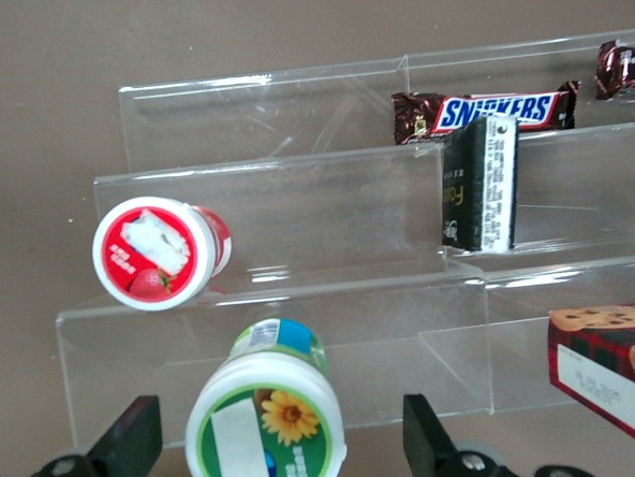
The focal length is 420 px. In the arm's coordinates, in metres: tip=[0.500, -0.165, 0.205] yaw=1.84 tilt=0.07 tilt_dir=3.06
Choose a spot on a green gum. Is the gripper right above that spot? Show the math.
Green gum: at (267, 445)
Where the gripper would land: (283, 400)
Offset right in the picture ≈ -0.005 m
Offset up in the picture ≈ -0.008 m
Picture right, in the arm's axes = (cos(yaw), sin(yaw)) = (cos(1.84), sin(1.84)) = (-0.266, 0.964)
Picture up, in the arm's axes = (-sin(yaw), cos(yaw)) = (-0.964, -0.266)
Move = offset right * picture right + offset up * picture up = -0.005 * (-0.266, 0.964) + (-0.008) * (-0.964, -0.266) = (0.009, -0.003) m
Target = tip + move = (0.500, -0.165) + (0.009, -0.003) = (0.509, -0.168) m
Distance to move = sqrt(0.009^2 + (-0.003)^2) = 0.009 m
Lined up (within 0.02 m)? 0.009 < 0.02, so yes
